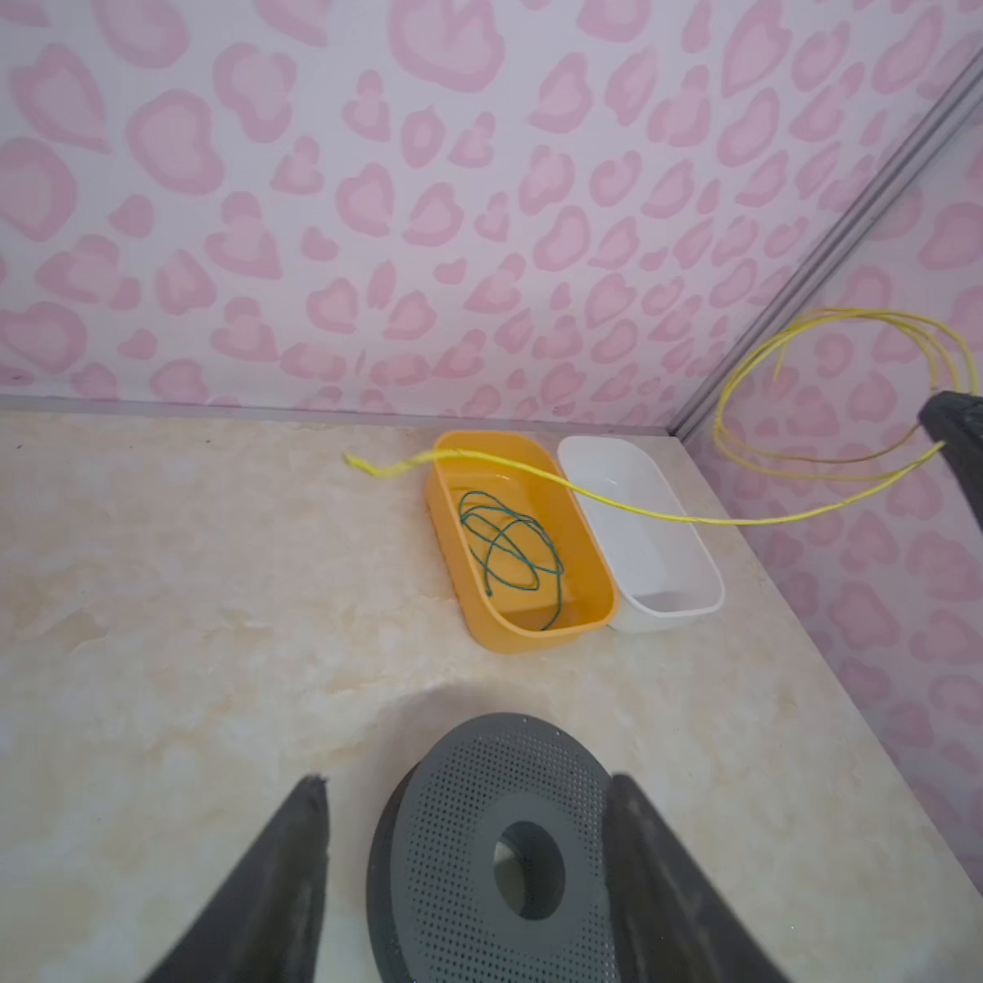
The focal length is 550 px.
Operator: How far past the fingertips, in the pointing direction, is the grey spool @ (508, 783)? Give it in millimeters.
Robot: 213
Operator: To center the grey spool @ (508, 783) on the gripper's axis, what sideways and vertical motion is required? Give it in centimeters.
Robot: right 3.7; down 27.6
